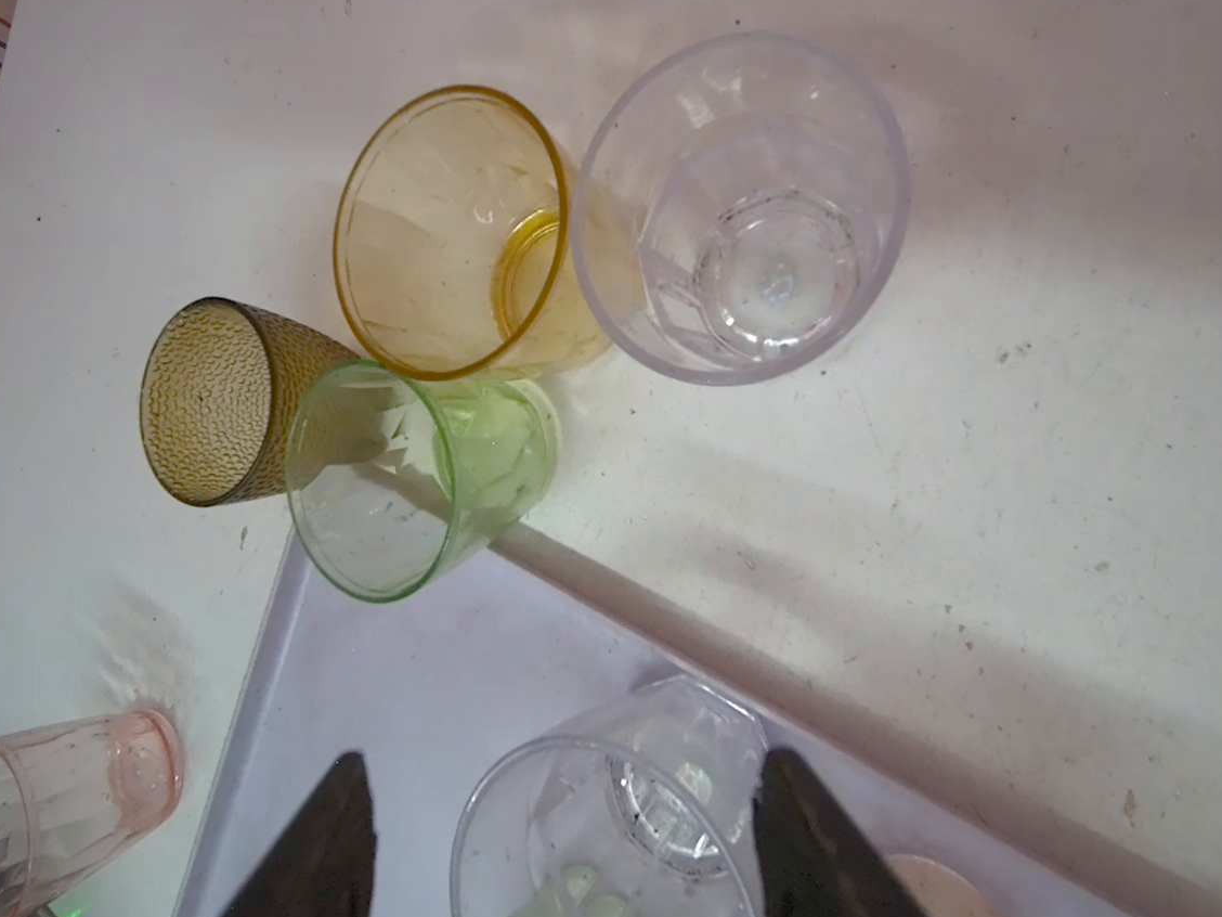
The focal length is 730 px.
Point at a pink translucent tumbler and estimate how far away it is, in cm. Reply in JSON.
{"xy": [49, 796], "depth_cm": 32.6}
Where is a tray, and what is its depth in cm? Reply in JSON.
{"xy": [432, 679], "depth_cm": 30.9}
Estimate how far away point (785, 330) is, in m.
0.260
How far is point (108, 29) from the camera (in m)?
0.450
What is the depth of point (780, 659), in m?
0.252
